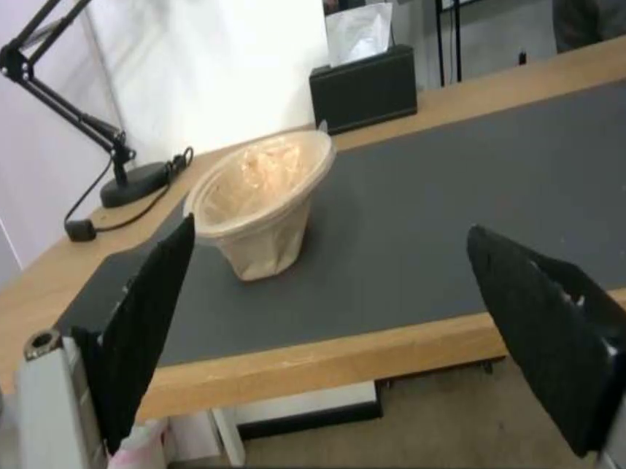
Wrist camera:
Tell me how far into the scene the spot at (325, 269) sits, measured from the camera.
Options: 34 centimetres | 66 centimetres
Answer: 34 centimetres
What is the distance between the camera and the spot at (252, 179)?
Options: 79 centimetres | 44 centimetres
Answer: 44 centimetres
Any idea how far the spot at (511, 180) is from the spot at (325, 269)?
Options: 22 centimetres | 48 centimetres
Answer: 22 centimetres
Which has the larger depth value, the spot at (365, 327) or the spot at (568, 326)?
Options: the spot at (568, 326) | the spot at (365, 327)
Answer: the spot at (365, 327)
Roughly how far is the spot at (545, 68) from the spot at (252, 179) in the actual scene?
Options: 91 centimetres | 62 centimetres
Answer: 62 centimetres
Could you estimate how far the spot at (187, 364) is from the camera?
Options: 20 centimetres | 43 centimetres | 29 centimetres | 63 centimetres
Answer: 29 centimetres
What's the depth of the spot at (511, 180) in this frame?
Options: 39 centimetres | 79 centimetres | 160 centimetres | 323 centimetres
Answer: 39 centimetres
